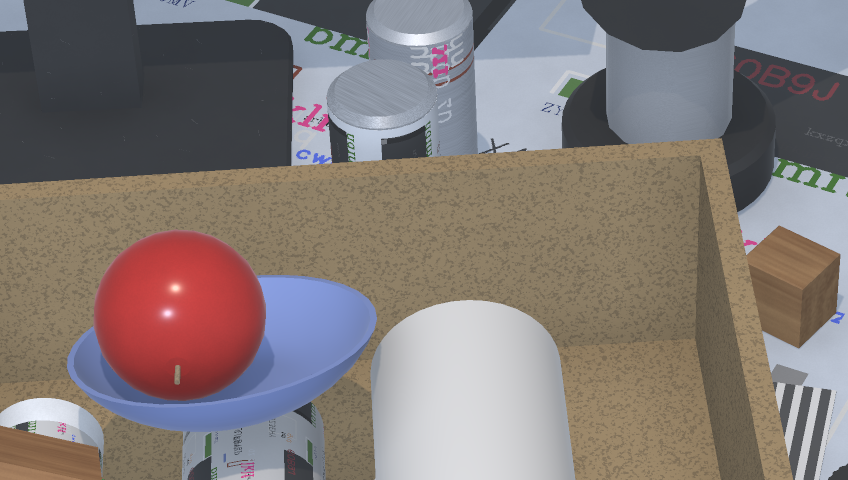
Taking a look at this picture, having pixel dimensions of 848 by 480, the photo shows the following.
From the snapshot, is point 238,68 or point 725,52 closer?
point 725,52

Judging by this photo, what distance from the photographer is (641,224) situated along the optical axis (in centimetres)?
133.5

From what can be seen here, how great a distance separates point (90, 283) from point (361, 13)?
334mm

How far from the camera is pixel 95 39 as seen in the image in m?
1.51

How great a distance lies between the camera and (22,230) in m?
1.32

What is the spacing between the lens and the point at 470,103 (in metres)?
1.41

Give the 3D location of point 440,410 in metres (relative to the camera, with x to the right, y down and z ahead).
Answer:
(0.007, 0.074, 1.209)

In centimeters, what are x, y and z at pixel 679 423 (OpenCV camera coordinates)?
(12.3, 8.8, 134.0)

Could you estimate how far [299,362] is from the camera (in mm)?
1281

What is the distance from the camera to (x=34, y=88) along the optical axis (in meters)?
1.55

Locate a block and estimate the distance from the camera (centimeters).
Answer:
(793,285), 135.9 centimeters

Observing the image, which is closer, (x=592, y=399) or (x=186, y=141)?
(x=592, y=399)

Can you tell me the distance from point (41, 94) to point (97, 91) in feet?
0.10

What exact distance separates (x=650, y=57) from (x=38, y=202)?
0.32m

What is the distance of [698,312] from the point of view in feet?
4.47

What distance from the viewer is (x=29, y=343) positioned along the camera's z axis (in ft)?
4.48

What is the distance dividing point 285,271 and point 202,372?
12.7cm

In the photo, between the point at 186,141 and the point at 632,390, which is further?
the point at 186,141
